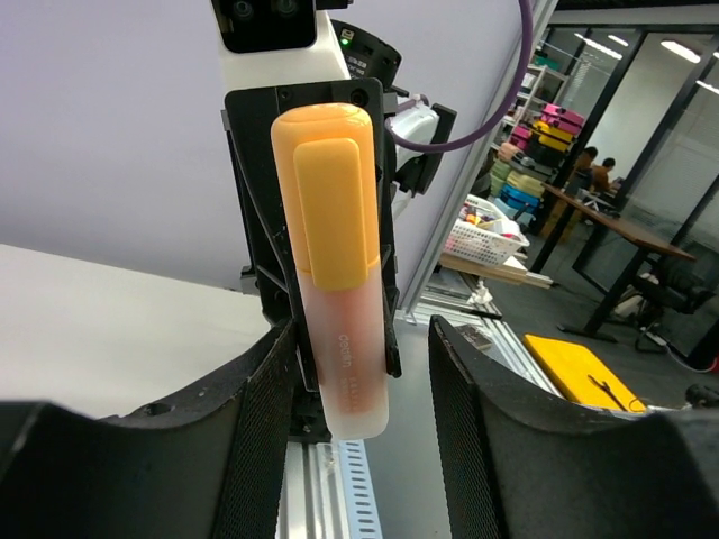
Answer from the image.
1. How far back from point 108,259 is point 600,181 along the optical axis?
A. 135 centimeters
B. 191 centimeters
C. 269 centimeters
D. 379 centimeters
D. 379 centimeters
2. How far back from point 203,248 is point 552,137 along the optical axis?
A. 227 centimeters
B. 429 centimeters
B. 429 centimeters
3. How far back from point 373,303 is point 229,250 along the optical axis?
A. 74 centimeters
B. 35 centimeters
A. 74 centimeters
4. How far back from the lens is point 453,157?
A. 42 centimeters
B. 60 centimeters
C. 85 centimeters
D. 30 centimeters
C. 85 centimeters
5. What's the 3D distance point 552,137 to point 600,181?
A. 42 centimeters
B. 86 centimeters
B. 86 centimeters
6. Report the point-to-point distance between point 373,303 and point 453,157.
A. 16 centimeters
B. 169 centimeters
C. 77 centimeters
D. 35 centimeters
C. 77 centimeters
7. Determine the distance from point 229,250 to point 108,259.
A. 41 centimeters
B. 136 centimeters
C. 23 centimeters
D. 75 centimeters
C. 23 centimeters
